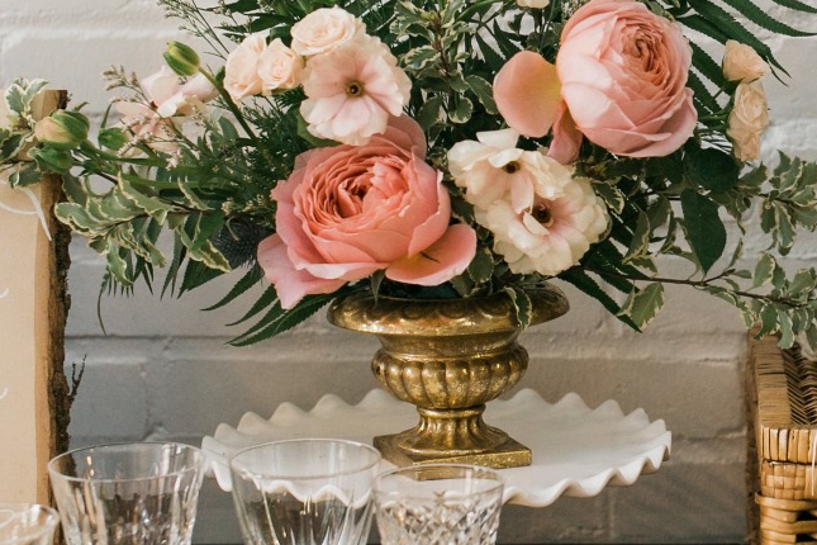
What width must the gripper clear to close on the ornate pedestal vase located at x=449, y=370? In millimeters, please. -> 118 mm wide.
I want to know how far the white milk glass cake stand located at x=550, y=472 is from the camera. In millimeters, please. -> The white milk glass cake stand located at x=550, y=472 sits about 1097 mm away.
